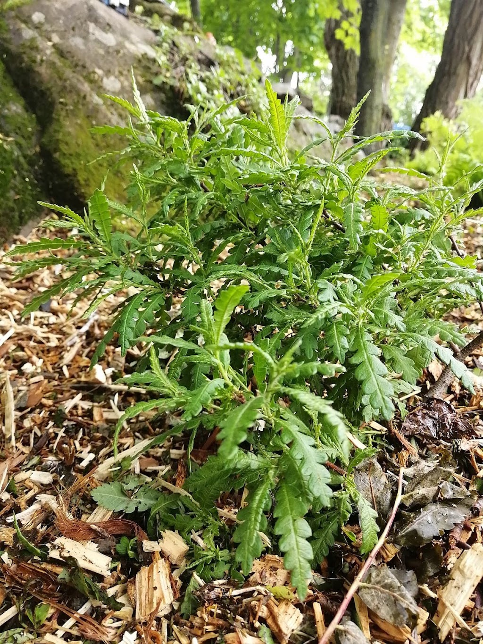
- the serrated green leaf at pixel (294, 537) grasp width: 21 millimeters
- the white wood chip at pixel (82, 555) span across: 20 millimeters
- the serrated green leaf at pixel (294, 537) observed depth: 357 millimeters
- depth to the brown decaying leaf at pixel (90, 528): 470 millimeters
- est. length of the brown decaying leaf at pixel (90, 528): 75 millimeters
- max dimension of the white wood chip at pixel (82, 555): 50 millimeters
